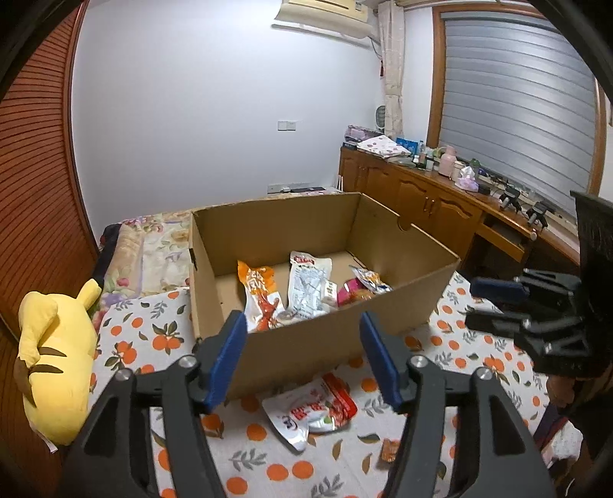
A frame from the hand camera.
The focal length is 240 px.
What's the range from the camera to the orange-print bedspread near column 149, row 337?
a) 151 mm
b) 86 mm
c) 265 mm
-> c) 265 mm
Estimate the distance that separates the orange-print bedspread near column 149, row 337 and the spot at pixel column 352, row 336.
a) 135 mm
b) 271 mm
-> b) 271 mm
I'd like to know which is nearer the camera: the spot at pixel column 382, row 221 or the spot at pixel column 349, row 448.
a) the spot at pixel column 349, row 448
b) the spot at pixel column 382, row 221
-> a) the spot at pixel column 349, row 448
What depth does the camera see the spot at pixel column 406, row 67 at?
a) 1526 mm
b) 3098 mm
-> a) 1526 mm
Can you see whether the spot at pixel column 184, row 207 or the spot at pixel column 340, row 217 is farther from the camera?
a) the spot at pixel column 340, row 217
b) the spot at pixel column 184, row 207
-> b) the spot at pixel column 184, row 207
